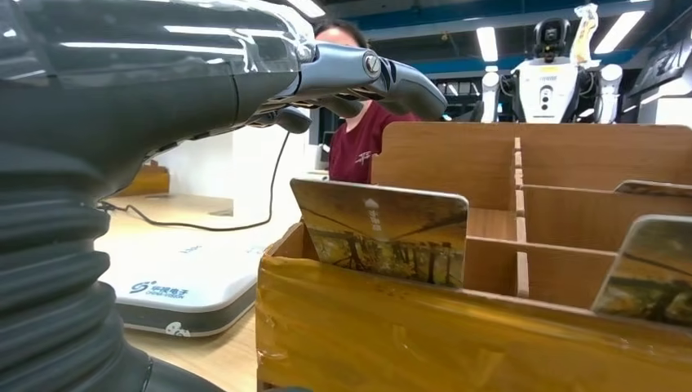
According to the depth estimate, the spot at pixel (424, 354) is 115 mm from the camera.
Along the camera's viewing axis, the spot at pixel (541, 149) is 231 mm out.
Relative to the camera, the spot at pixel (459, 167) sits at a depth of 252 mm.
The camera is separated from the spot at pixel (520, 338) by 102 mm.
